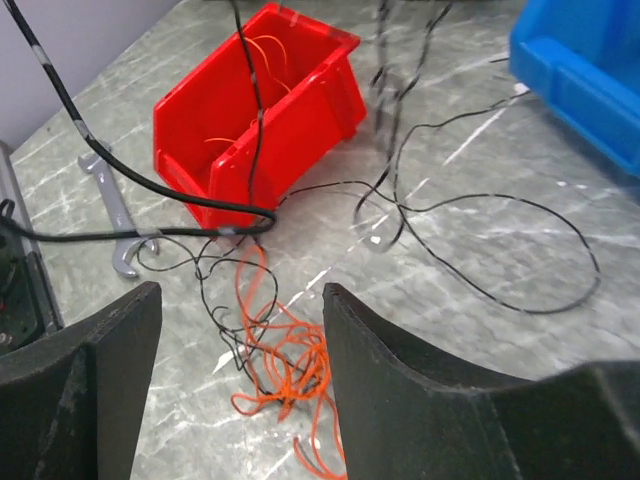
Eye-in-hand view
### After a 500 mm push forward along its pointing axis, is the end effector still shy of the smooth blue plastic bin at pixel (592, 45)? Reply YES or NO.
NO

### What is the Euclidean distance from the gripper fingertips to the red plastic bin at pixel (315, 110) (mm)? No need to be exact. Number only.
220

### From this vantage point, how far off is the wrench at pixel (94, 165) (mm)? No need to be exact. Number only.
518

